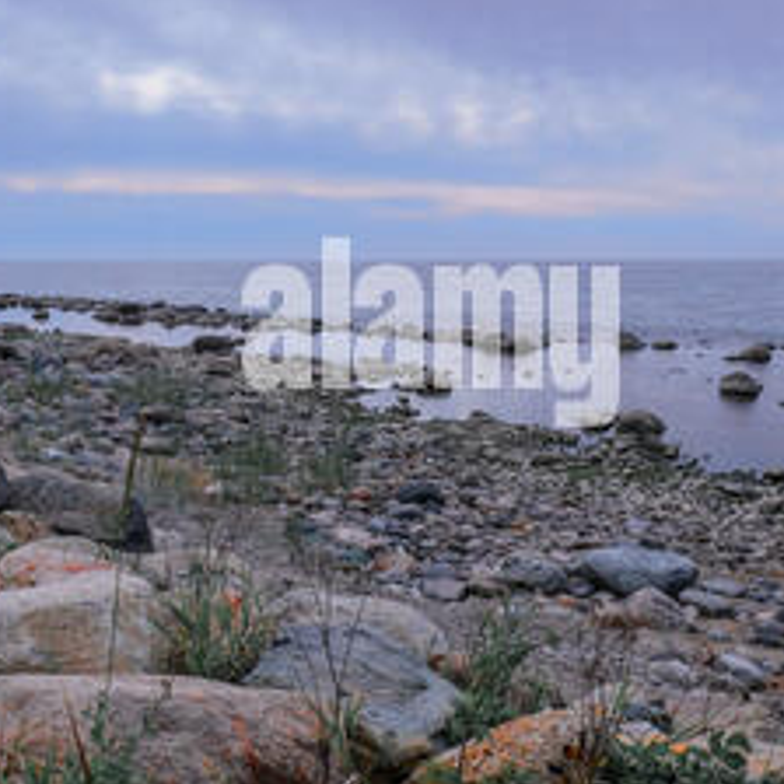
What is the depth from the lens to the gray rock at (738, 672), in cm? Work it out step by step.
Edge pixels: (715, 654), (768, 684)
Physical size across the line of sight ≈ 39.2 cm
Size in pixels = √((768 - 715)² + (684 - 654)²) = 61 px
Focal length ≈ 860 px
Distance = focal length · physical size / size in pixels = 860 · 39.2 / 61 = 552.7 cm
